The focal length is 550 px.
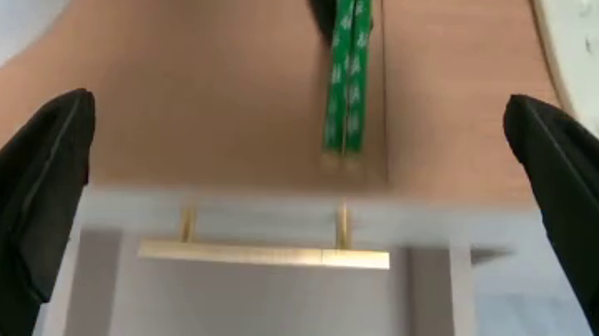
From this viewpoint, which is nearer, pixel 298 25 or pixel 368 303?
pixel 298 25

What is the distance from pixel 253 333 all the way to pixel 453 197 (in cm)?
39.3

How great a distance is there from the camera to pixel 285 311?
55.8 centimetres

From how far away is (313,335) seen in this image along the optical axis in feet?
1.821

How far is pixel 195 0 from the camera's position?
0.229 meters

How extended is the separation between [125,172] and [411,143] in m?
0.110

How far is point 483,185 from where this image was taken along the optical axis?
0.210m

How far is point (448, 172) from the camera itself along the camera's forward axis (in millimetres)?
211

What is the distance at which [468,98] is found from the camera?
8.75 inches

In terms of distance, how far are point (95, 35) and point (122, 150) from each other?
0.054 meters

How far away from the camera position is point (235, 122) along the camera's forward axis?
0.212 metres

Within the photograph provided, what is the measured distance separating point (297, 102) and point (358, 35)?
0.124 ft

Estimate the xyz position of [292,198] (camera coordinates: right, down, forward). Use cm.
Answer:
(-0.3, 1.1, 20.5)

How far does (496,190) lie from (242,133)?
0.098 m

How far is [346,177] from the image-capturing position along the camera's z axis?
0.208 m

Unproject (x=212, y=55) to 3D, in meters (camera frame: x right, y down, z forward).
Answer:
(-0.036, -0.047, 0.221)

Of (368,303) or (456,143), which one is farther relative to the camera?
(368,303)

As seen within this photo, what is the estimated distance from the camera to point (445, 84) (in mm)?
224

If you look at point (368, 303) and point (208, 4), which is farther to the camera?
point (368, 303)

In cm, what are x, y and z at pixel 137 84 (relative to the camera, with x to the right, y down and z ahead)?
(-6.6, -3.4, 21.5)

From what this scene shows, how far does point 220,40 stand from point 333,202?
82 mm
